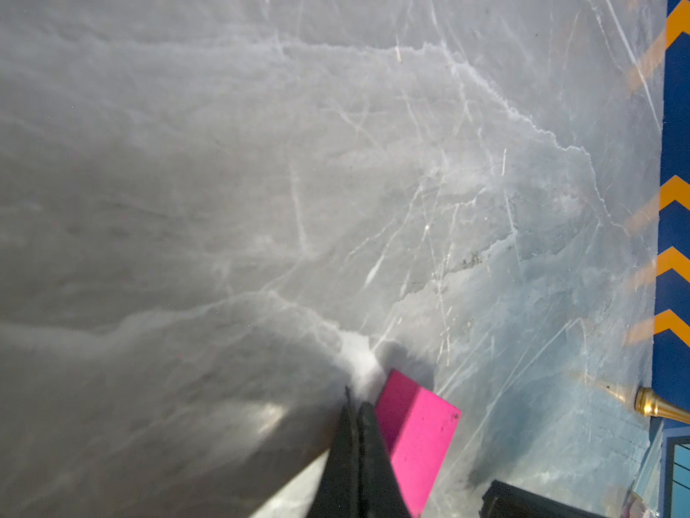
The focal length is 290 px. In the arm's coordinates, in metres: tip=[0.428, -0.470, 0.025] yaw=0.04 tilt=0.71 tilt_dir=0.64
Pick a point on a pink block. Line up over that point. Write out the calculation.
Pink block: at (416, 430)
Spot straight below the gripper: (351, 410)
Gap right in the image ≈ 0.018 m
Gap up in the image ≈ -0.006 m
Image right, in the arm's axes = (cos(yaw), sin(yaw)) = (cos(0.04), sin(0.04)) = (0.999, 0.040)
Image up, in the arm's axes = (-sin(yaw), cos(yaw)) = (-0.040, 0.999)
Move = gap right * image right + gap up * image up = 0.018 * (0.999, 0.040) + (-0.006) * (-0.040, 0.999) = (0.018, -0.005) m
New position = tip + move = (0.428, -0.470) + (0.018, -0.005) = (0.446, -0.475) m
Distance to move = sqrt(0.018^2 + (-0.005)^2) = 0.019 m
Lined up to begin with (within 0.02 m)? 0.019 < 0.02, so yes
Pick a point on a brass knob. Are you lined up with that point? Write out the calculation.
Brass knob: at (653, 406)
Spot straight below the gripper: (351, 410)
Gap right in the image ≈ 0.383 m
Gap up in the image ≈ -0.126 m
Image right, in the arm's axes = (cos(yaw), sin(yaw)) = (cos(0.04), sin(0.04)) = (0.999, 0.040)
Image up, in the arm's axes = (-sin(yaw), cos(yaw)) = (-0.040, 0.999)
Move = gap right * image right + gap up * image up = 0.383 * (0.999, 0.040) + (-0.126) * (-0.040, 0.999) = (0.388, -0.111) m
New position = tip + move = (0.428, -0.470) + (0.388, -0.111) = (0.816, -0.581) m
Distance to move = sqrt(0.388^2 + (-0.111)^2) = 0.404 m
Lined up (within 0.02 m)? 0.404 >= 0.02, so no
